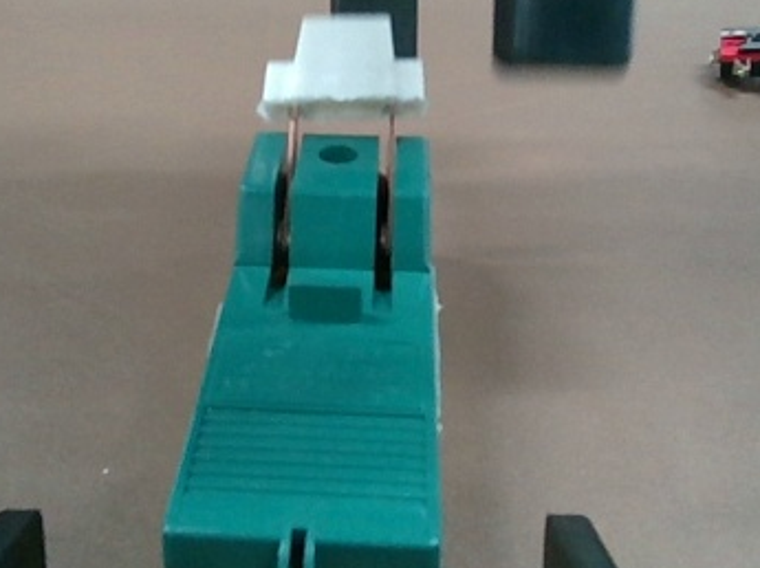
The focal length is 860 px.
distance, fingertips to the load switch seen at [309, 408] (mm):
38
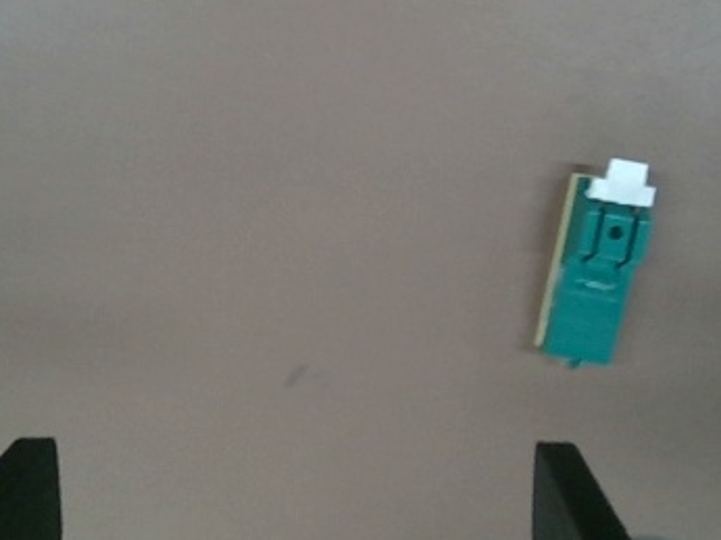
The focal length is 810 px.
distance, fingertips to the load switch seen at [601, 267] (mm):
387
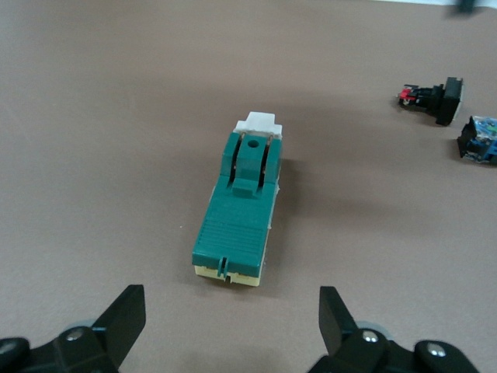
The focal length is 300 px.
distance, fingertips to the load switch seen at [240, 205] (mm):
66
